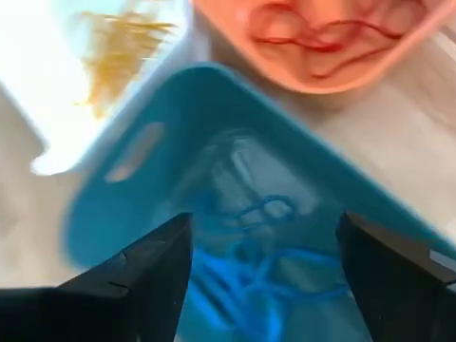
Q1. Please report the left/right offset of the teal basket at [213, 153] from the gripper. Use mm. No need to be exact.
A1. Left: 32 millimetres.

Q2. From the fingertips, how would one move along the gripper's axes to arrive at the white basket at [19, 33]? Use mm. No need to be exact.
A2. Left: 217 millimetres, then up: 75 millimetres, then forward: 216 millimetres.

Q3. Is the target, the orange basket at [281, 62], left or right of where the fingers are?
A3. Right.

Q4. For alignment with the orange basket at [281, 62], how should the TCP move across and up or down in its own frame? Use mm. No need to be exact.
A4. Right: 20 millimetres, then up: 51 millimetres.

